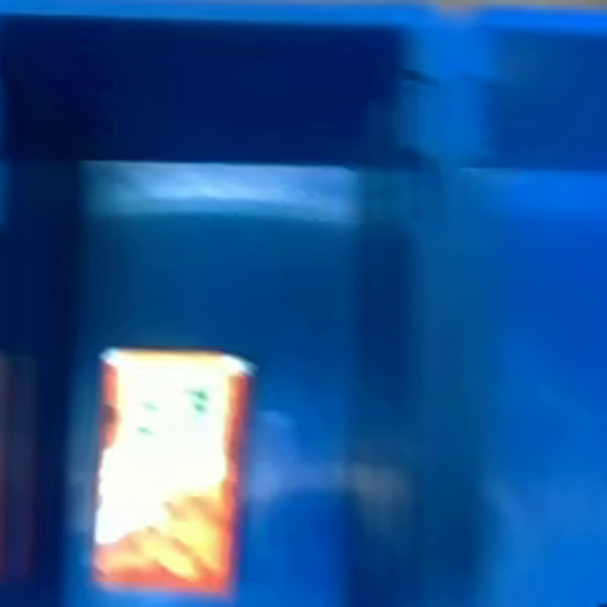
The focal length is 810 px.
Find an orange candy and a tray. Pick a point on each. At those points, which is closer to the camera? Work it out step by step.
Orange candy: pixel (169, 470), depth: about 22.3 cm
Tray: pixel (206, 38), depth: about 17.6 cm
Comparison: 17.6 < 22.3
Closer to the camera: tray
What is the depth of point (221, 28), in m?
0.173
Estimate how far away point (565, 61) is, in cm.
18.2
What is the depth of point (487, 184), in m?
0.246
